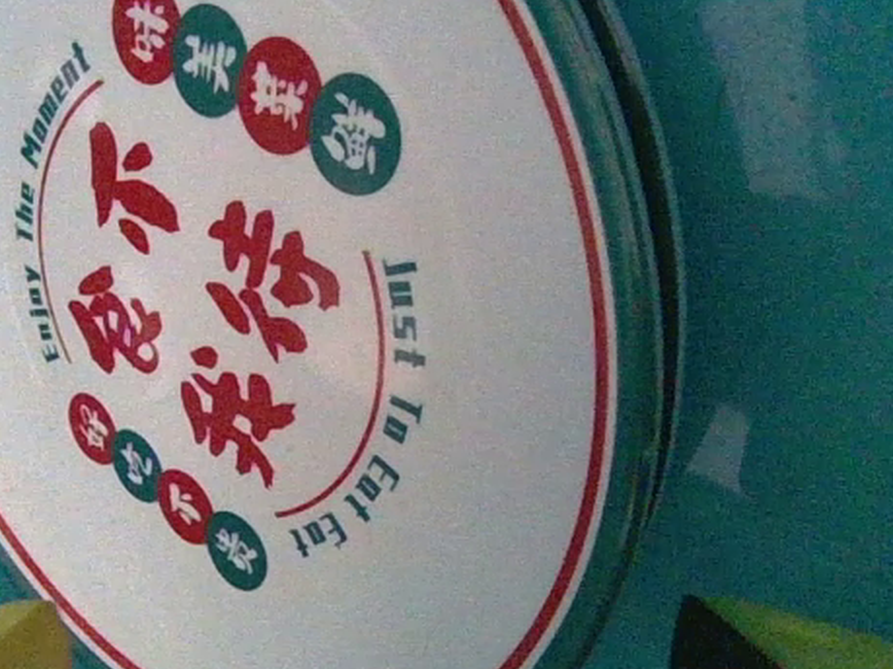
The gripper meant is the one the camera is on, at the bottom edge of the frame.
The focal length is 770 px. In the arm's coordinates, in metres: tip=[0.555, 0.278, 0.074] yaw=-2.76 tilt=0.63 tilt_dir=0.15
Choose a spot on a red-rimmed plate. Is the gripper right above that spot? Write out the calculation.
Red-rimmed plate: at (232, 308)
Where the gripper would land: (471, 540)
Gap right in the picture ≈ -0.047 m
Gap up in the picture ≈ 0.028 m
Picture right, in the arm's axes = (cos(yaw), sin(yaw)) = (cos(-2.76), sin(-2.76)) = (-0.928, -0.372)
Picture up, in the arm's axes = (-sin(yaw), cos(yaw)) = (0.372, -0.928)
Move = gap right * picture right + gap up * picture up = -0.047 * (-0.928, -0.372) + 0.028 * (0.372, -0.928) = (0.054, -0.009) m
New position = tip + move = (0.555, 0.278) + (0.054, -0.009) = (0.609, 0.269) m
Length of the move = sqrt(0.054^2 + (-0.009)^2) = 0.055 m
Lined up (within 0.02 m)? 0.055 >= 0.02, so no
